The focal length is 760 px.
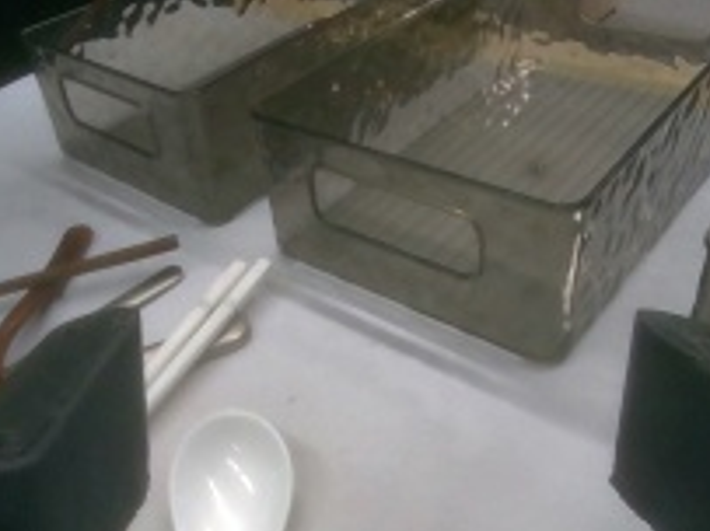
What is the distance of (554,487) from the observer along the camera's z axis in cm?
26.0

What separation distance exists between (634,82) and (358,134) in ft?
0.625

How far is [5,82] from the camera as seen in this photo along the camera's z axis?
0.618 m

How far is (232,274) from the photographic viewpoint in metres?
0.344

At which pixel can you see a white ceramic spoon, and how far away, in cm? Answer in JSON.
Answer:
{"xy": [229, 515], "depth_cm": 25.0}

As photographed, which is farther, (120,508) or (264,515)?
(264,515)

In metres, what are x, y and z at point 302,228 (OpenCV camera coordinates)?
(-0.025, -0.017, 0.354)

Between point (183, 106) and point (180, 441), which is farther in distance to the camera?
point (183, 106)

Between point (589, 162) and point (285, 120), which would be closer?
point (285, 120)

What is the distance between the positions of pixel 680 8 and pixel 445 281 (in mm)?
263

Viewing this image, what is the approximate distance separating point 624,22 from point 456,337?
0.870ft

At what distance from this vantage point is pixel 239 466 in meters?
0.260

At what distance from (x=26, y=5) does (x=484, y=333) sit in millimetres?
499

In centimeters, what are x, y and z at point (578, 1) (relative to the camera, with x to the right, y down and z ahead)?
(13.7, -16.2, 48.4)

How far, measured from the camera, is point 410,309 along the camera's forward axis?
1.097ft

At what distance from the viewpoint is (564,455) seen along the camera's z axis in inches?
10.61

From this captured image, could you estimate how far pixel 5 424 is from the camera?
66 mm

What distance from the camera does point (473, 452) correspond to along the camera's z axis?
0.899ft
